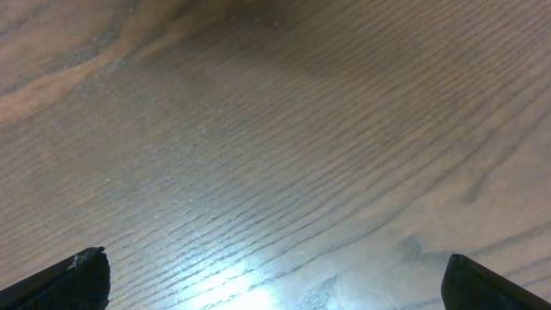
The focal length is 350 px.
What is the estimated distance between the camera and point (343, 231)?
22.8 centimetres

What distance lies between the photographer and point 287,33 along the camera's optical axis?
211mm

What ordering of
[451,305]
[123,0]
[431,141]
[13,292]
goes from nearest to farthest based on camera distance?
[13,292] → [451,305] → [123,0] → [431,141]

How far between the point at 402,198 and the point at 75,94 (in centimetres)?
21.6

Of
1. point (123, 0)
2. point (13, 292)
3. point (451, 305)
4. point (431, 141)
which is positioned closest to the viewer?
point (13, 292)

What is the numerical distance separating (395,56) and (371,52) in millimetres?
16

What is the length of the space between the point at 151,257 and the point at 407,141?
181mm

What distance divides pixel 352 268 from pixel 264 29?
0.165 metres

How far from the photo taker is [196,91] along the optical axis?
0.692 ft

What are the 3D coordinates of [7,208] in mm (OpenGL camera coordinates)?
(-166, -33, -211)

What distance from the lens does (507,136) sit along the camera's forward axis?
0.750 ft

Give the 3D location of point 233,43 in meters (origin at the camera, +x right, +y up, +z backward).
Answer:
(-0.025, 0.068, -0.209)

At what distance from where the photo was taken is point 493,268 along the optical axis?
0.240 m

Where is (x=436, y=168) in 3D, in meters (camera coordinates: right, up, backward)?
(0.106, -0.009, -0.228)

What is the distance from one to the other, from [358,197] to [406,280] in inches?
2.70

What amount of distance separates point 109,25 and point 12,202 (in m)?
0.125

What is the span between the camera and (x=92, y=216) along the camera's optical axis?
21.5cm

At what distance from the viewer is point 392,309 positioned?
0.780ft

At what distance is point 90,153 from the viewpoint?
0.211 meters

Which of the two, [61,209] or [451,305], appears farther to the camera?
[61,209]

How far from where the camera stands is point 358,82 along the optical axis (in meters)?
0.217

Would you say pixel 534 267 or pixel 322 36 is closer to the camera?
pixel 322 36
